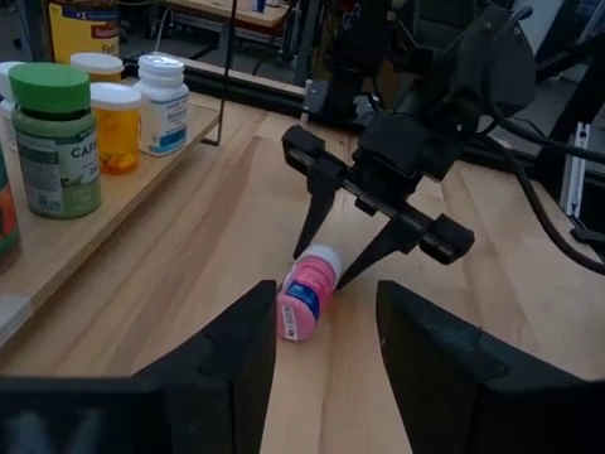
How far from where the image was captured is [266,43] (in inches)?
140.82

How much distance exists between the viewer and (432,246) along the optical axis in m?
0.35

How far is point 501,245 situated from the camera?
0.48 metres

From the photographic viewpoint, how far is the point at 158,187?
1.382 ft

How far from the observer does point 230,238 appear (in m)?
0.38

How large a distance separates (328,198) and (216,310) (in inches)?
5.02

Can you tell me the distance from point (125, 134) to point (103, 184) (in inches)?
1.78

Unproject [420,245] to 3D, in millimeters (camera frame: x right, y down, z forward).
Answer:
(104, 16, 363)

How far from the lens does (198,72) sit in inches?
27.68

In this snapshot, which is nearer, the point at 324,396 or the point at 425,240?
the point at 324,396

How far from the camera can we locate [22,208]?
282 millimetres

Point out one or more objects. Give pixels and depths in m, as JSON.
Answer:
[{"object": "shelf", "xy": [78, 240], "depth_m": 0.270}]

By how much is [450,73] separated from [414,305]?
253 millimetres

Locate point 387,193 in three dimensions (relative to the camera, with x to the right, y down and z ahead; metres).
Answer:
(0.070, -0.028, 0.340)

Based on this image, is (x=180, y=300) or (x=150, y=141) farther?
(x=150, y=141)

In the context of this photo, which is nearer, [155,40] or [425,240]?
[425,240]

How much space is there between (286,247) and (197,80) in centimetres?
42.7

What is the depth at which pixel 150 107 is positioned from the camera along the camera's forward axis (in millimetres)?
361
